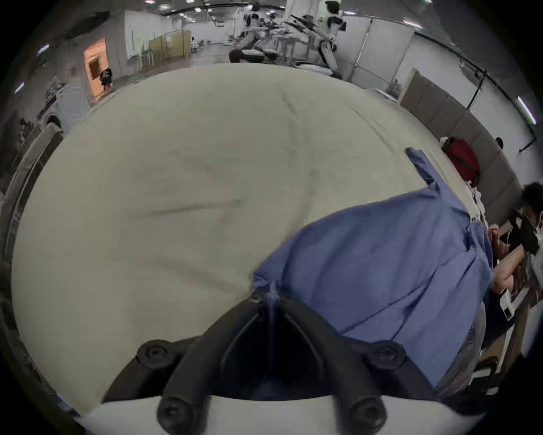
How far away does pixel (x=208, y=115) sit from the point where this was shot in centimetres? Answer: 20.7
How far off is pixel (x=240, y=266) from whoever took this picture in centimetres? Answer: 10.9
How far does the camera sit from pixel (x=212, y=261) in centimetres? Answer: 10.8
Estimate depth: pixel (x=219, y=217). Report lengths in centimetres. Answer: 12.5
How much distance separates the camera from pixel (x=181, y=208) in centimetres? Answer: 12.4
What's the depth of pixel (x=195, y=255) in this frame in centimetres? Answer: 10.8
